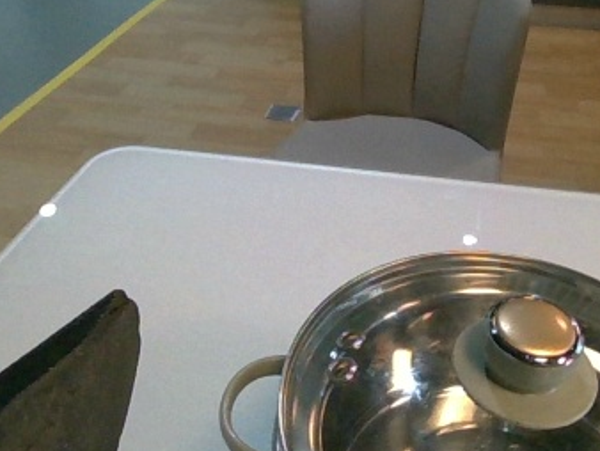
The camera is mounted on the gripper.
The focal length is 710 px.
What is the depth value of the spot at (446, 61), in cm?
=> 147.2 cm
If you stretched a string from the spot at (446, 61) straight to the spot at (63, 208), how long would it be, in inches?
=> 37.5 in
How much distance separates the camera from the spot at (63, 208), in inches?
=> 30.6 in
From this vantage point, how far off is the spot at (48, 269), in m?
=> 0.697 m
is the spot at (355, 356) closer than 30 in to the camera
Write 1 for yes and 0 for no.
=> 1
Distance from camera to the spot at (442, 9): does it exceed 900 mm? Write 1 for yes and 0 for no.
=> 1
